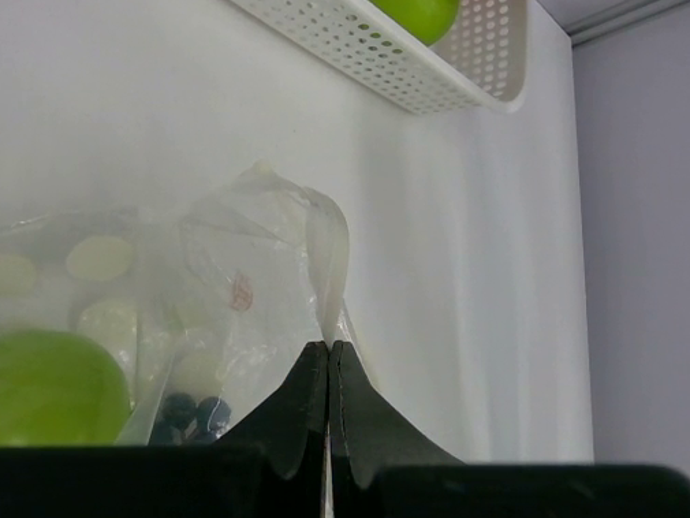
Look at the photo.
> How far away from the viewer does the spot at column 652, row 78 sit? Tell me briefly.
The camera is 79 cm from the spot at column 652, row 78.
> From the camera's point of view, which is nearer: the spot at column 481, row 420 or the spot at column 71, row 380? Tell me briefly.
It looks like the spot at column 71, row 380 is nearer.
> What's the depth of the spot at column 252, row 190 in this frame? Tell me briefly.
Maybe 35 cm.
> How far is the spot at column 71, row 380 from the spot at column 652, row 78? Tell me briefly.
Around 85 cm.
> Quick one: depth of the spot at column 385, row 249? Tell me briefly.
Maybe 44 cm.
